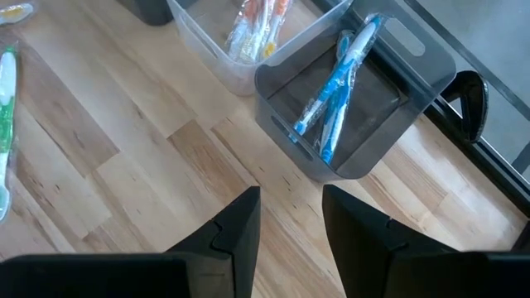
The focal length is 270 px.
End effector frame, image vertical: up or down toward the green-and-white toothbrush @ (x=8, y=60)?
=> Up
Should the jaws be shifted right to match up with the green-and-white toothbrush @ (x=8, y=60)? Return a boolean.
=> False
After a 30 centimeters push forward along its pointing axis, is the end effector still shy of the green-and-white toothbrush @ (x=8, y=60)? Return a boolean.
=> False
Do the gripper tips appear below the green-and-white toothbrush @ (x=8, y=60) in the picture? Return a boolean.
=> True
